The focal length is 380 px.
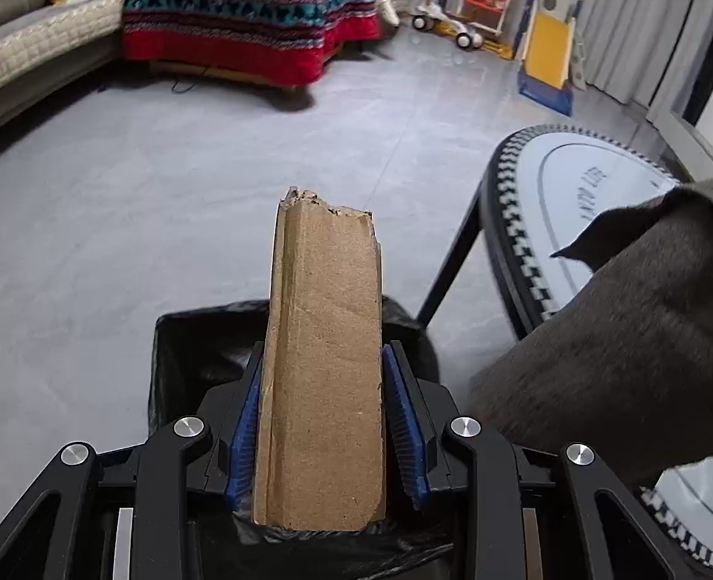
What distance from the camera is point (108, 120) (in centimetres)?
106.1

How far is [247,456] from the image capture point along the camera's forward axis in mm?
76

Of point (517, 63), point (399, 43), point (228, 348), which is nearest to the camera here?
point (228, 348)

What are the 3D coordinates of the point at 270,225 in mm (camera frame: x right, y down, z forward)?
(-201, -152, 880)

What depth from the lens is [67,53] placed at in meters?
0.909

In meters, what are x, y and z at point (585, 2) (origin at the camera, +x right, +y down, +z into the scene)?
(2.137, -2.512, 2.263)

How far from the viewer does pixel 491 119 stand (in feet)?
5.165

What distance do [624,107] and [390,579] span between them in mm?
4089

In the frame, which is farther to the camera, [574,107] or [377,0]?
[574,107]

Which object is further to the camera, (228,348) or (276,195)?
(276,195)

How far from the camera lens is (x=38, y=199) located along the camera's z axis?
788 millimetres

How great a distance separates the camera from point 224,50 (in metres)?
1.151

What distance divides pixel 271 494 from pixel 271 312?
4.6cm

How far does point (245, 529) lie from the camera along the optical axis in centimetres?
44.3

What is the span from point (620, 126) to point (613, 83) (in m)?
1.010

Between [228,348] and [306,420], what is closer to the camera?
[306,420]

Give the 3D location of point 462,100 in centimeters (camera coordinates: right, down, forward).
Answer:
(52.8, -90.0, 164.4)

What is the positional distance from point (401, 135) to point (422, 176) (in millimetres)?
250

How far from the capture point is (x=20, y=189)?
793 mm

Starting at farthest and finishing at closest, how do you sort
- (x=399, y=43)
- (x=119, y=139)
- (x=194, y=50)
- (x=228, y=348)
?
1. (x=399, y=43)
2. (x=194, y=50)
3. (x=119, y=139)
4. (x=228, y=348)

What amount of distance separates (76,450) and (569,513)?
96 mm

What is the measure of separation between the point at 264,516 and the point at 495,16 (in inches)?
137.33

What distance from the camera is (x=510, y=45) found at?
2.632m
